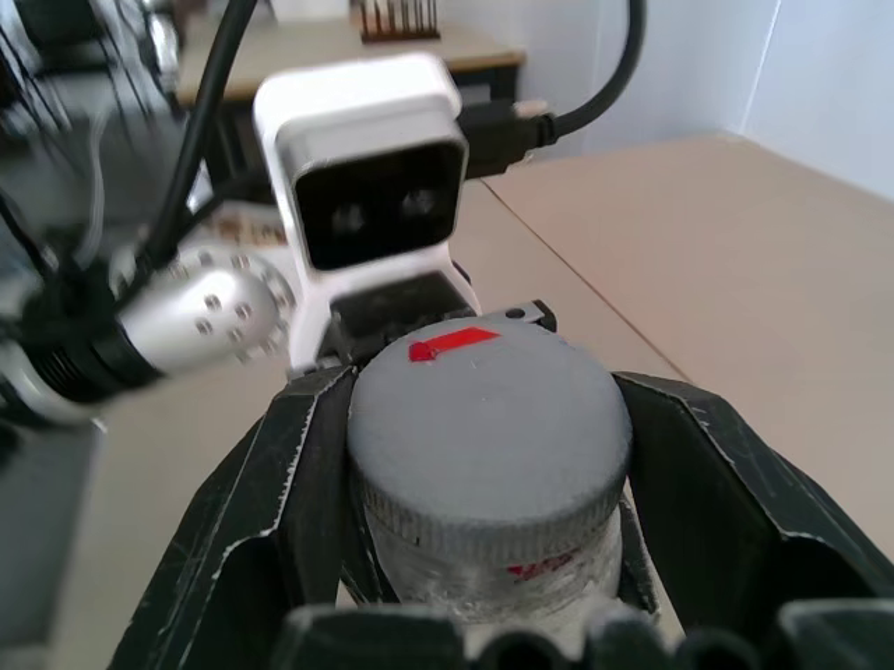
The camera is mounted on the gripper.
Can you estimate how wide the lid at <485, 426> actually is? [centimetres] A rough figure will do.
4

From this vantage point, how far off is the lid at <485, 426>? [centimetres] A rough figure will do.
9

